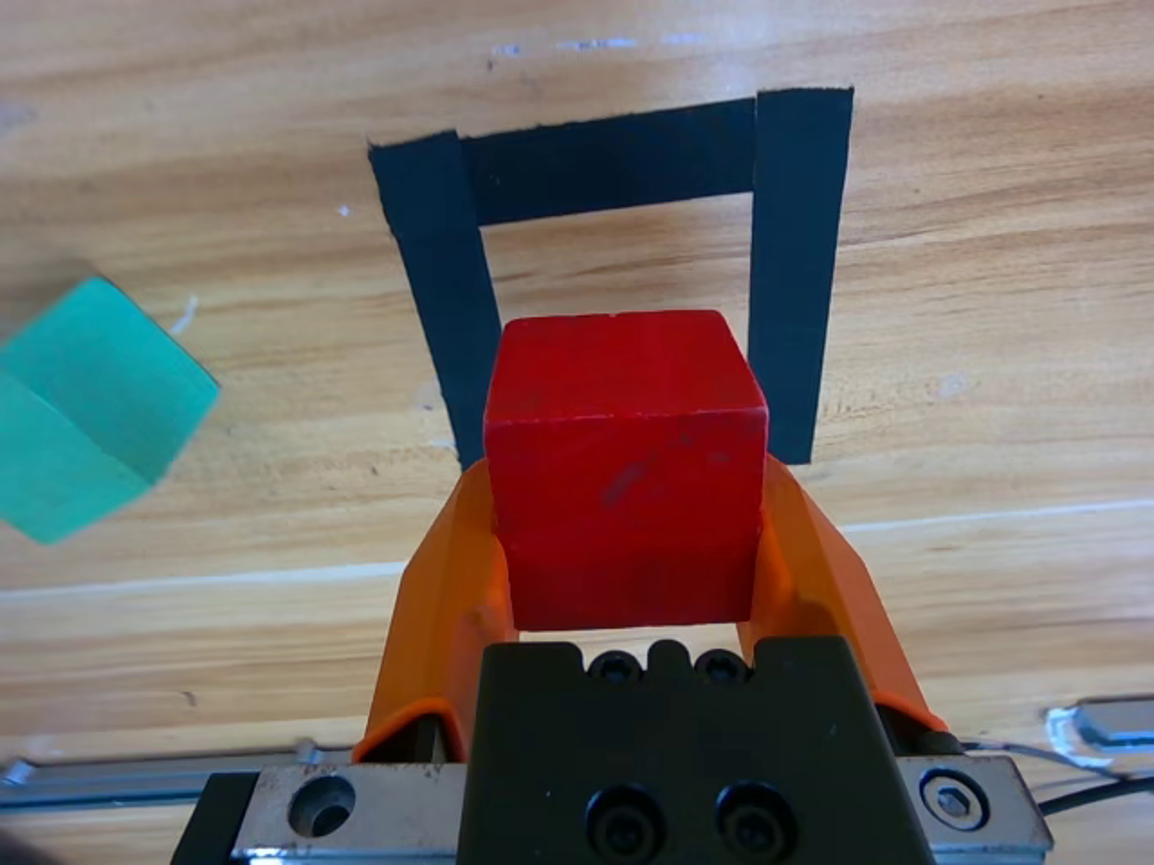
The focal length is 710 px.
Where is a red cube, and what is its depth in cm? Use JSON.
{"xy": [622, 469], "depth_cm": 10.4}
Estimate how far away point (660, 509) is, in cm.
10.7
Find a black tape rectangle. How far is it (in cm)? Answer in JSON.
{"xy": [797, 271], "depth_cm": 16.9}
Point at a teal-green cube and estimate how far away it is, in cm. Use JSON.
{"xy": [91, 406], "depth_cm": 15.3}
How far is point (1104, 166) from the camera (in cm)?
15.4
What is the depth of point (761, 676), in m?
0.076
